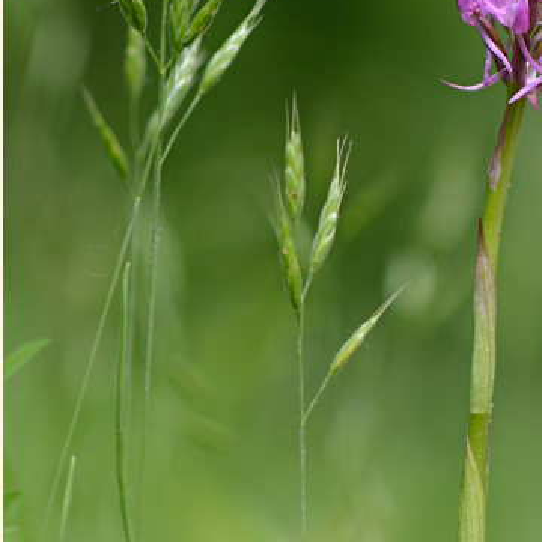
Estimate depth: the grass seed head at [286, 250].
34.8 cm
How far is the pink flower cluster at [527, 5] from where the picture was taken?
32.9 cm
